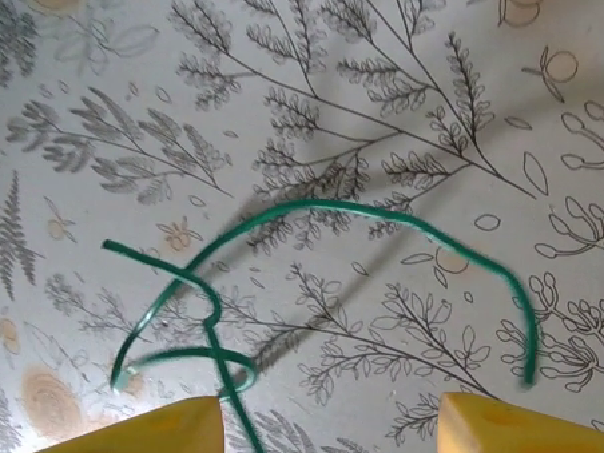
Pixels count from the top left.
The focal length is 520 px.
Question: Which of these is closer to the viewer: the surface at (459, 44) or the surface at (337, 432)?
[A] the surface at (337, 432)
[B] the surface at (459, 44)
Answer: B

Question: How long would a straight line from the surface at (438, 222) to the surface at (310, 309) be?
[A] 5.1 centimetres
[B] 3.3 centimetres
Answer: A

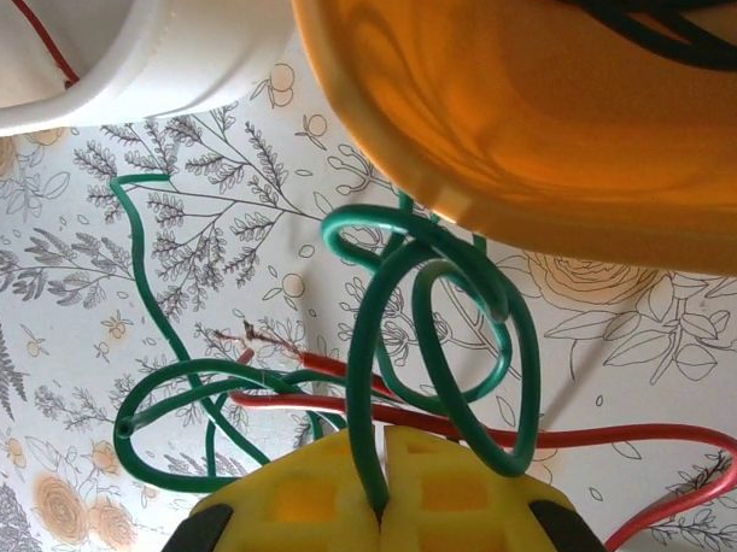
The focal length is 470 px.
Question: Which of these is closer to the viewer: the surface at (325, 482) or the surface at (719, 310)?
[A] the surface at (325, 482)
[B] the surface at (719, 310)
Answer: A

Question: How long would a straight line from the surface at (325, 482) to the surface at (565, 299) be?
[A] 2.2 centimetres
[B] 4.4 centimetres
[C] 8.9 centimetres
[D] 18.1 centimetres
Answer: C

